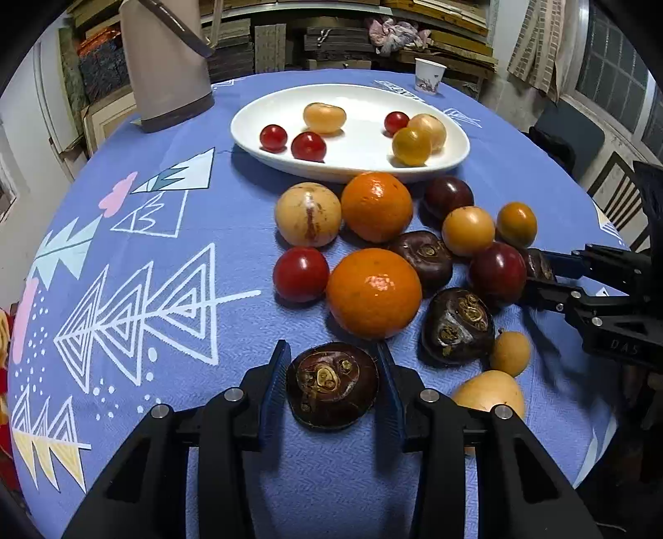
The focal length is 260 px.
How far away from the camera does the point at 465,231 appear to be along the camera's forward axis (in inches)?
5.73

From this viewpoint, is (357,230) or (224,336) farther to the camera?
(357,230)

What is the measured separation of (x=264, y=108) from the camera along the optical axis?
0.848 feet

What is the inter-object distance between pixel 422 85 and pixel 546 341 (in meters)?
0.573

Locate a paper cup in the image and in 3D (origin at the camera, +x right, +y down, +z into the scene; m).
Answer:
(429,77), at (0.214, -0.456, 0.400)

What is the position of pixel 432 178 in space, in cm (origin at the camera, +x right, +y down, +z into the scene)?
(8.3, -8.7, 18.8)

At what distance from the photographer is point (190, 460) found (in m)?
0.091

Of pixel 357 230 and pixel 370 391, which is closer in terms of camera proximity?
pixel 370 391

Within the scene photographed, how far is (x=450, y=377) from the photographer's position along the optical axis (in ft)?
0.397

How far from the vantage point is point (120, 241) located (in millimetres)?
169

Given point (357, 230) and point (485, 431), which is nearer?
point (485, 431)

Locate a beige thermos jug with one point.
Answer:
(166, 66)

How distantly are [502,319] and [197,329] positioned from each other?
191mm

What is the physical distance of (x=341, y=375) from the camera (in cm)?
9.9

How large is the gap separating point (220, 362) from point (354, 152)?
21.7 cm

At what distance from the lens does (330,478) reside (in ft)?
0.304

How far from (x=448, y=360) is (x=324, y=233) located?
0.100 metres

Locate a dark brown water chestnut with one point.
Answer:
(332, 389)

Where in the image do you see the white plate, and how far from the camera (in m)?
(366,107), 0.300 m

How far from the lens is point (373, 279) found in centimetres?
11.1

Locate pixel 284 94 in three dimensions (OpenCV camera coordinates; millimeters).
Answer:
(-66, -255, 274)
